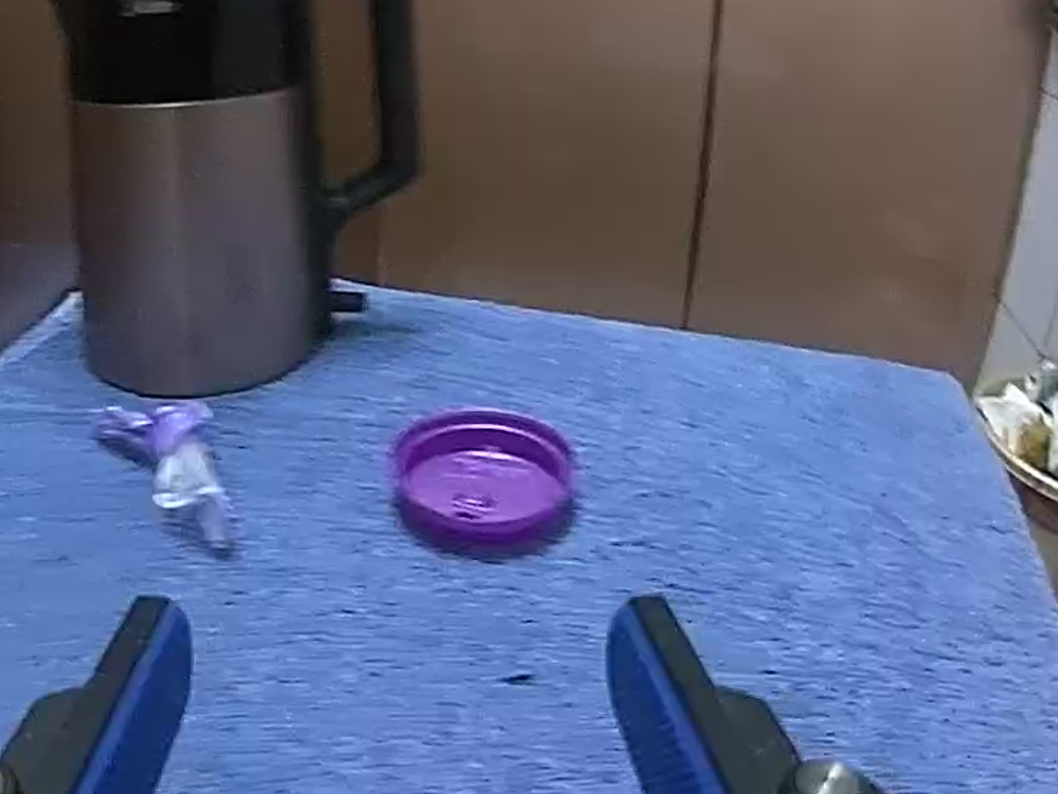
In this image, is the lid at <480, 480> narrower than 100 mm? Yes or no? Yes.
